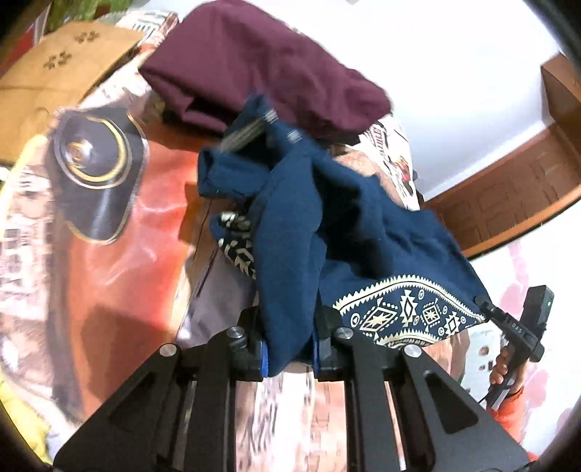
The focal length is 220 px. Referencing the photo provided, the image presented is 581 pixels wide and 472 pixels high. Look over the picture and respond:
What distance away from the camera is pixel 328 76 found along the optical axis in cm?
18.9

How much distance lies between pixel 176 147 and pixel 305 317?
0.20 metres

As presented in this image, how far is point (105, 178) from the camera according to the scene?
0.429 ft

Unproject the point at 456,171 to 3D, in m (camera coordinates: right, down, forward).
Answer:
(1.697, -0.644, 1.771)

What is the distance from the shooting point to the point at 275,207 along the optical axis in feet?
0.29

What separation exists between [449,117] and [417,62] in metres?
0.57

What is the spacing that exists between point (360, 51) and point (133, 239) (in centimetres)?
149.5

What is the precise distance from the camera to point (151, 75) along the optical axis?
0.11 meters

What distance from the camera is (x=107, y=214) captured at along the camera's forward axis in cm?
13.2

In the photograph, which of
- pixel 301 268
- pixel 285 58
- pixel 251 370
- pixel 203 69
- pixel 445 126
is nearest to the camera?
pixel 251 370

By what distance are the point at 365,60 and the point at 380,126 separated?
874mm

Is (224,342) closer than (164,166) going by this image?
Yes

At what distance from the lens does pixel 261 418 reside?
13.0cm

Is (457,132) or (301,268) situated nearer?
(301,268)

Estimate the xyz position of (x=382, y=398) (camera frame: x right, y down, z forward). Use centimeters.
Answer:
(2.4, 4.4, 4.4)

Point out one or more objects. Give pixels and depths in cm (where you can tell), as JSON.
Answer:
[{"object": "maroon garment", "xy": [261, 61], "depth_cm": 15.9}, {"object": "brown board", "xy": [73, 54]}, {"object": "navy garment", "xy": [345, 217]}, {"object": "printed blanket", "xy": [108, 254], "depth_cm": 12.9}]

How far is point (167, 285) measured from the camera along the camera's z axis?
16.2 cm

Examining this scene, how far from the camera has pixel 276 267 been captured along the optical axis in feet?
0.28
